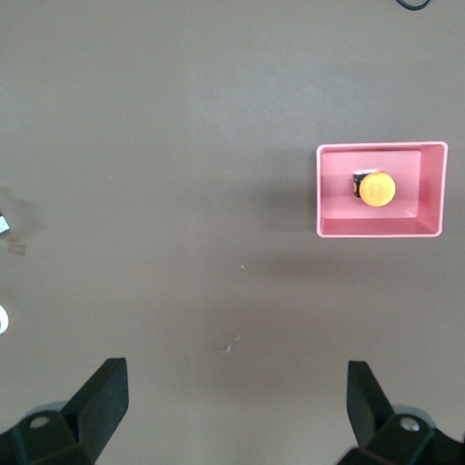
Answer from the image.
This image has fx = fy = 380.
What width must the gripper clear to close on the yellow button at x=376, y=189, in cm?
4.0 cm
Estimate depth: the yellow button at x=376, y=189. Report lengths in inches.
16.6 in
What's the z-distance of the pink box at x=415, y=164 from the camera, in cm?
48.7 cm
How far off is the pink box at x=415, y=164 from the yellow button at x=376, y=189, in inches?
4.1 in
